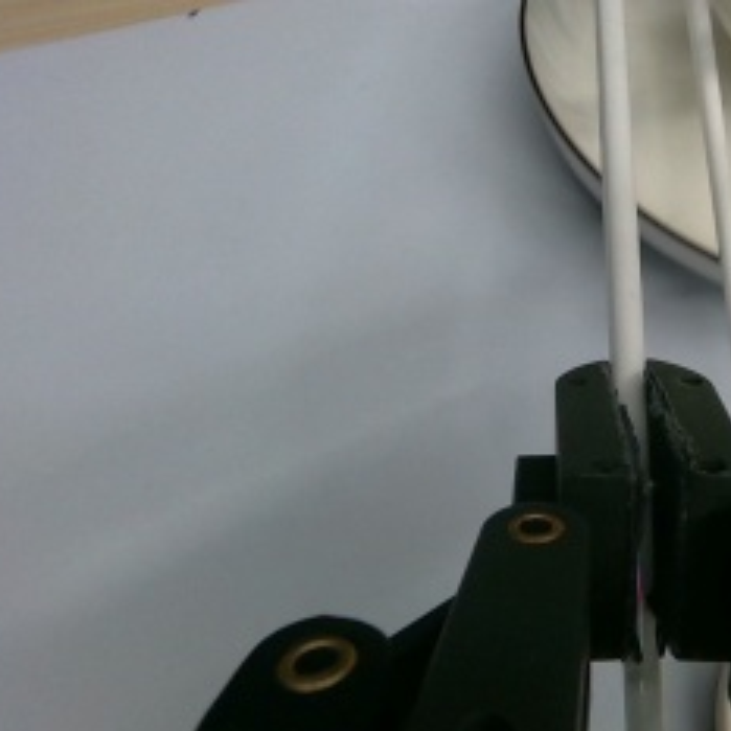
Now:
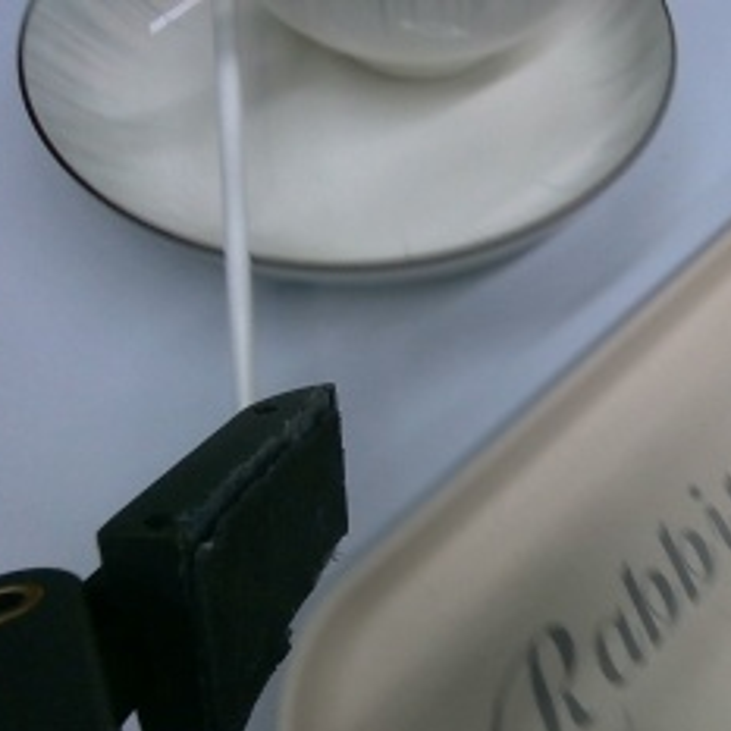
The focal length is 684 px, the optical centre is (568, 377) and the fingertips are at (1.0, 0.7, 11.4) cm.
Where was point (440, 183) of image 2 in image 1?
out of view
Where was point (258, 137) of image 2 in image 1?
[693, 143]
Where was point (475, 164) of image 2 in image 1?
out of view
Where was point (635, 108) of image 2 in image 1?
out of view
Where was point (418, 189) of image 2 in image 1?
out of view
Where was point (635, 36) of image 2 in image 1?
out of view
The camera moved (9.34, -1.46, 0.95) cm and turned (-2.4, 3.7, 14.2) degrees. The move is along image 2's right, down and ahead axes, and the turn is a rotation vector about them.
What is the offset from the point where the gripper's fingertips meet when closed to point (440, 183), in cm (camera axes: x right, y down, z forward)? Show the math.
Match in image 1: out of view, so can't triangulate
Depth ≈ 20.3 cm
Right of the camera = (x − centre x) × depth / focal length = (440 − 568) × 20.3 / 684 = -3.8 cm
Down from the camera = (y − centre y) × depth / focal length = (183 − 377) × 20.3 / 684 = -5.8 cm
Offset = (right, down, depth) − fingertips = (-3.8, -5.8, 20.3) − (1.0, 0.7, 11.4) = (-4.8, -6.5, 8.9) cm
Would the fingertips close on that exact spot? no
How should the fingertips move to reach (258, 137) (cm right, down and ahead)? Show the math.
Match in image 1: (693, 143)
Lens distortion: small
Without the rotation = (693, 143) rotated by (2.4, -3.7, -14.2) degrees = (585, 94)
Disparity in x = 585 − 258 = 327 px
Pixels from centre = 585 − 568 = 17 px
Depth = (focal length × move right − pixels from centre × move ahead) / disparity = (684 × 9.34 − 17 × 0.95) / 327 = (6388.56 − 16.15) / 327 = 6372.41 / 327 = 19.5 cm
Right of the camera = (x − centre x) × depth / focal length = (258 − 568) × 19.5 / 684 = -8.8 cm
Down from the camera = (y − centre y) × depth / focal length = (137 − 377) × 19.5 / 684 = -6.8 cm
Offset = (right, down, depth) − fingertips = (-8.8, -6.8, 19.5) − (1.0, 0.7, 11.4) = (-9.8, -7.5, 8.1) cm
Would the fingertips close on that exact spot? no
